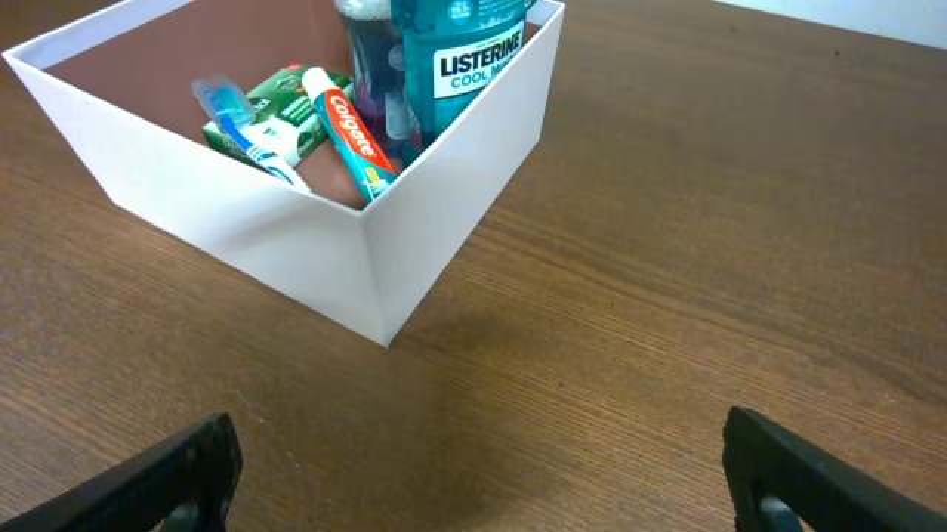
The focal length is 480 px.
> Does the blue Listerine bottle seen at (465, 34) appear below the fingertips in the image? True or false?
False
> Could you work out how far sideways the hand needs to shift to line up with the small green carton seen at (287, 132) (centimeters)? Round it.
11 cm to the left
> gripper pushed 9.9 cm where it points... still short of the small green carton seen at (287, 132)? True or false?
True
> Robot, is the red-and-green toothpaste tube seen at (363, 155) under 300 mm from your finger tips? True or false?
True
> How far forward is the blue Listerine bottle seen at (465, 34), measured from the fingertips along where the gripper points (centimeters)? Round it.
Around 16 cm
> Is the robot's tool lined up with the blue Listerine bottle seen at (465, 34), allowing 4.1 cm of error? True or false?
False
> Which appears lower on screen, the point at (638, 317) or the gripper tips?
The gripper tips
